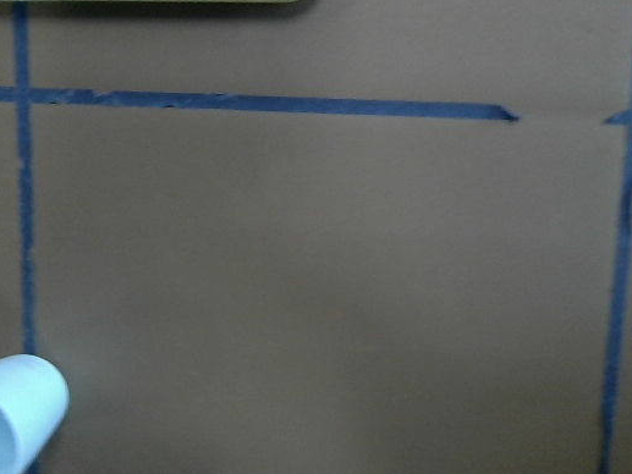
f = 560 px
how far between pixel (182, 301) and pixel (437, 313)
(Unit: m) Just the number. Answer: 0.171
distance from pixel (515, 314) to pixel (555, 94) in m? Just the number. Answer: 0.144
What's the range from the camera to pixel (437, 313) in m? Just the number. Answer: 0.377
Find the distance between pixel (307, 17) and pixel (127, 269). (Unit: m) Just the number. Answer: 0.202
